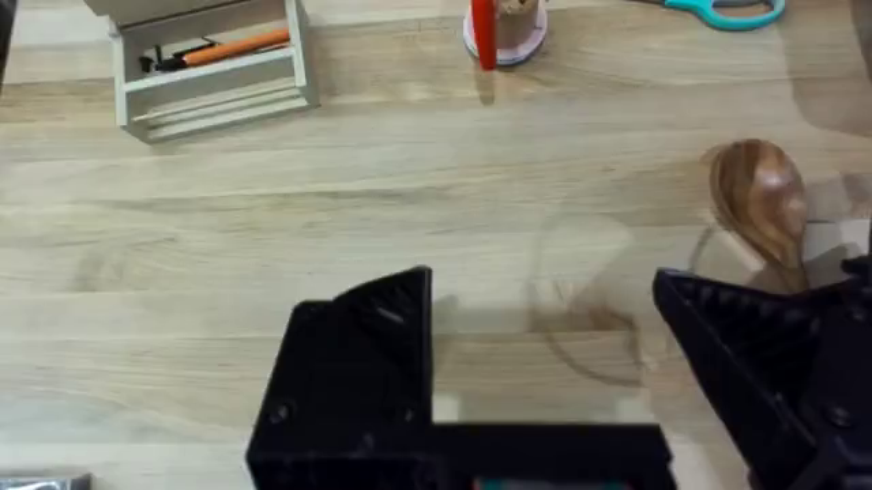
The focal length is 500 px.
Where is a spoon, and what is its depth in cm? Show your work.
Position in the image: (755, 181)
Endpoints: (733, 228), (805, 204)
Apparent size = √((805 - 733)² + (228 - 204)²) = 76 px
Actual size ≈ 6.2 cm
Depth = focal length · actual size / apparent size = 500 · 6.2 / 76 = 40.8 cm
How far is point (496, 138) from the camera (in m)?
0.478
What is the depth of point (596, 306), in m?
0.432
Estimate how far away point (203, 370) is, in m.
0.453
